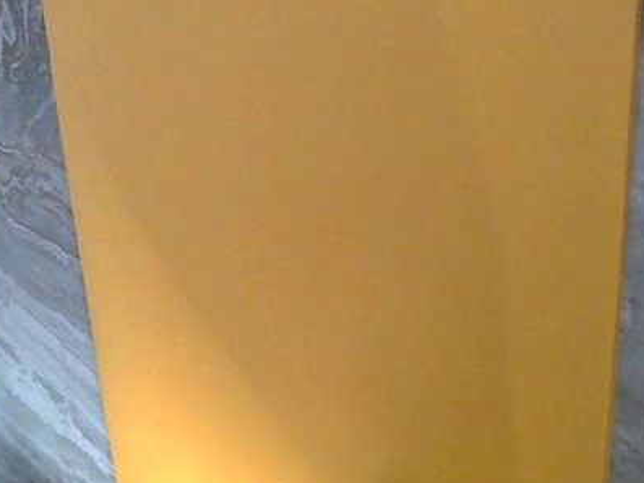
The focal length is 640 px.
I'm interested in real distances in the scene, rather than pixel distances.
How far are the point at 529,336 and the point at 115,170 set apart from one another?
8.3 centimetres

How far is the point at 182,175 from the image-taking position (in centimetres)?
11.0

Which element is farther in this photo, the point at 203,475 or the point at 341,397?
the point at 203,475

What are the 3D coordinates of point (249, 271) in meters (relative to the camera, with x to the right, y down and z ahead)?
(-0.011, 0.005, 0.102)

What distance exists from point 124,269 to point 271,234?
0.042 metres

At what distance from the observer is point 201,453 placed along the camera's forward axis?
117mm

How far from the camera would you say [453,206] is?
77 millimetres

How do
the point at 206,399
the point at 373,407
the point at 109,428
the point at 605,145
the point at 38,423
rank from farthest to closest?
the point at 38,423
the point at 109,428
the point at 206,399
the point at 373,407
the point at 605,145

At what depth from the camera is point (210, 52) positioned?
0.101m

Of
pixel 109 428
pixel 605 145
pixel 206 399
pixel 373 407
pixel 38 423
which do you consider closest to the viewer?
pixel 605 145

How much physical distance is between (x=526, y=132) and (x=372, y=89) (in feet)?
0.071

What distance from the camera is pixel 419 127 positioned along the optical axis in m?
0.079

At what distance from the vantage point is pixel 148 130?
11.4 centimetres

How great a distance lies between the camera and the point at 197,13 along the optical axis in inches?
4.01

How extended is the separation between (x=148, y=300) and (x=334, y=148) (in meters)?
0.054

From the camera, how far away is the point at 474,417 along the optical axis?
0.257 feet

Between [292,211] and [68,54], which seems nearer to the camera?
[292,211]

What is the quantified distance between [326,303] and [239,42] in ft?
0.133

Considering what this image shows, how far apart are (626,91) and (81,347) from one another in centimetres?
12.2

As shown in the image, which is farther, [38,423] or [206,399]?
[38,423]

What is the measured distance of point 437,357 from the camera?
8.1 cm

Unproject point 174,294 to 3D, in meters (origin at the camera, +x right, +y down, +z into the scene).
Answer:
(-0.026, 0.010, 0.116)

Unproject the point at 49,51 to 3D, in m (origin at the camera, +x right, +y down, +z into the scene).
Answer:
(-0.054, -0.037, 0.133)
